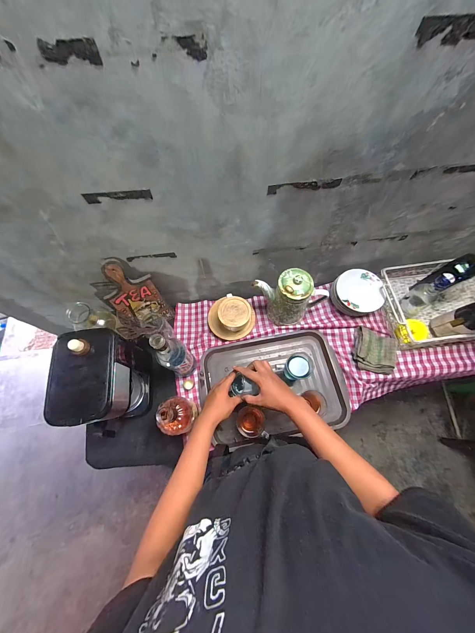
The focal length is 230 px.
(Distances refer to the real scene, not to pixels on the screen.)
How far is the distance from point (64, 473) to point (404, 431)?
1912 millimetres

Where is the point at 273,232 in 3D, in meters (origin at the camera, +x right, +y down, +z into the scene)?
(0.089, -0.208, 0.574)

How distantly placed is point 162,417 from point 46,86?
1.851 ft

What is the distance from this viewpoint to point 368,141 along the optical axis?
1.272 feet

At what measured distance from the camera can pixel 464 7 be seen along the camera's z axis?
263 millimetres

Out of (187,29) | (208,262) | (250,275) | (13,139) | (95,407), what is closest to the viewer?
(187,29)

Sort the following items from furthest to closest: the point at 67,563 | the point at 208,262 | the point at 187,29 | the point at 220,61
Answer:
the point at 67,563, the point at 208,262, the point at 220,61, the point at 187,29

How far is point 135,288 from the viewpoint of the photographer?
65.7 centimetres

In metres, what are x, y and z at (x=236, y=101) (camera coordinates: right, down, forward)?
(-0.001, -0.297, 0.318)

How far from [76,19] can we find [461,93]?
505 millimetres

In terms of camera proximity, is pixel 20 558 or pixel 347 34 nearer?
pixel 347 34

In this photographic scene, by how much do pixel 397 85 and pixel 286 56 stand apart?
16.7cm

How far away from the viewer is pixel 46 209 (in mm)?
433

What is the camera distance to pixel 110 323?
0.69 metres

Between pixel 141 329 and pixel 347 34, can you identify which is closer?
pixel 347 34

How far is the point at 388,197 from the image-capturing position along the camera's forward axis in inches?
20.14

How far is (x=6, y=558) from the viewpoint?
109.4cm

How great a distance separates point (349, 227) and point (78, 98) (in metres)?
0.57

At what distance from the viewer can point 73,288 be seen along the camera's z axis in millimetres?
690

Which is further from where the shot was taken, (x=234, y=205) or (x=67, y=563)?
(x=67, y=563)

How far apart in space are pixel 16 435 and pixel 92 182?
163.1 cm

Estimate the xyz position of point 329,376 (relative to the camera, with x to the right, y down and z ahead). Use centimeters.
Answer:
(28.8, 18.8, 72.2)

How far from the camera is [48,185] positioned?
39.4 cm
